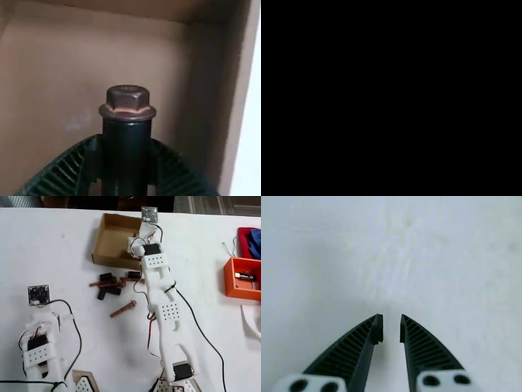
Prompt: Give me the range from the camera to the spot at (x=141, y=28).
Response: 7.5 inches.

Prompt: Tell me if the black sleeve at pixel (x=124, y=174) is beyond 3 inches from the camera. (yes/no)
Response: Yes.

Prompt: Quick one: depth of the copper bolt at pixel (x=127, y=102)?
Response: 4.7 inches.

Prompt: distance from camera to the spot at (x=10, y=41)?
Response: 8.0 inches.

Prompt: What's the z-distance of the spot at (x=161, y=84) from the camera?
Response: 6.9 inches.

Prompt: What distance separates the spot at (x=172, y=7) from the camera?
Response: 7.1 inches.

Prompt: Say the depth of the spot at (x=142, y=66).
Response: 7.1 inches.

